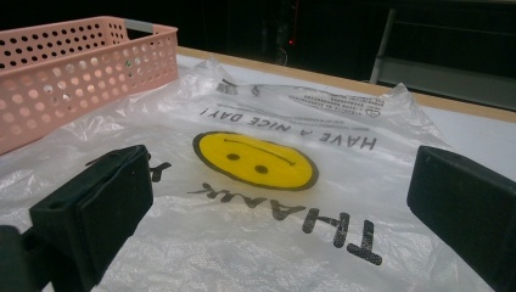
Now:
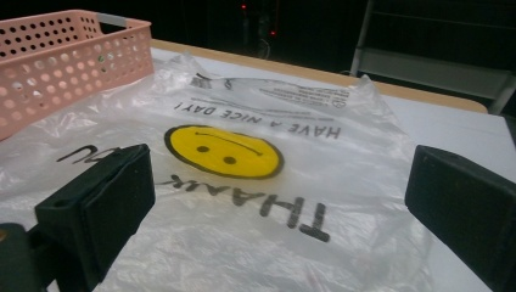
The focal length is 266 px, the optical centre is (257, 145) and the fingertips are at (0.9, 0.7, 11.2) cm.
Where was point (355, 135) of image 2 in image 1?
[392, 146]
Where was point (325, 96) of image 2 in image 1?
[358, 105]
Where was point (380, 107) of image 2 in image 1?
[418, 117]
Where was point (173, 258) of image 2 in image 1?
[208, 276]
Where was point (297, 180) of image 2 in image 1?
[334, 193]
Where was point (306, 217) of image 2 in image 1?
[353, 235]
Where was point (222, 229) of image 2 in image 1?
[260, 245]
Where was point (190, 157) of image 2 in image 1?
[220, 165]
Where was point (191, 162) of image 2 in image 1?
[222, 170]
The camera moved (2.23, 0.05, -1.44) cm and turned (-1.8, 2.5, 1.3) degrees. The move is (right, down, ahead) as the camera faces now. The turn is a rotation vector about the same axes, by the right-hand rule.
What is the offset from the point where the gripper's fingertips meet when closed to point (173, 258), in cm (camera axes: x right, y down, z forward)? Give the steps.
In image 1: (208, 276)
Lens distortion: small
With the camera's turn undone = (208, 276) rotated by (1.8, -2.5, -1.3) degrees = (200, 268)
Shift in x = 200 - 173 = 27 px
Pixels from centre = 200 - 257 = -57 px
Depth = (focal length * move right - pixels from centre * move ahead) / shift = (266 * 2.23 - (-57) * (-1.44)) / 27 = (593.18 - 82.08) / 27 = 511.1 / 27 = 18.9 cm
Right of the camera = (x - centre x) * depth / focal length = (173 - 257) * 18.9 / 266 = -6.0 cm
Down from the camera = (y - centre y) * depth / focal length = (258 - 145) * 18.9 / 266 = 8.0 cm
From the fingertips = (right, down, depth) - fingertips = (-6.0, 8.0, 18.9) - (0.9, 0.7, 11.2) = (-6.9, 7.3, 7.7) cm
Between the fingers? no
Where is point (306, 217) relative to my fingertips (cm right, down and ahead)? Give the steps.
In image 1: (353, 235)
Lens distortion: small
With the camera's turn undone = (353, 235) rotated by (1.8, -2.5, -1.3) degrees = (341, 223)
Shift in x = 341 - 306 = 35 px
Pixels from centre = 341 - 257 = 84 px
Depth = (focal length * move right - pixels from centre * move ahead) / shift = (266 * 2.23 - 84 * (-1.44)) / 35 = (593.18 - (-120.96)) / 35 = 714.14 / 35 = 20.4 cm
Right of the camera = (x - centre x) * depth / focal length = (306 - 257) * 20.4 / 266 = 3.8 cm
Down from the camera = (y - centre y) * depth / focal length = (217 - 145) * 20.4 / 266 = 5.5 cm
From the fingertips = (right, down, depth) - fingertips = (3.8, 5.5, 20.4) - (0.9, 0.7, 11.2) = (2.9, 4.8, 9.2) cm
Between the fingers? no
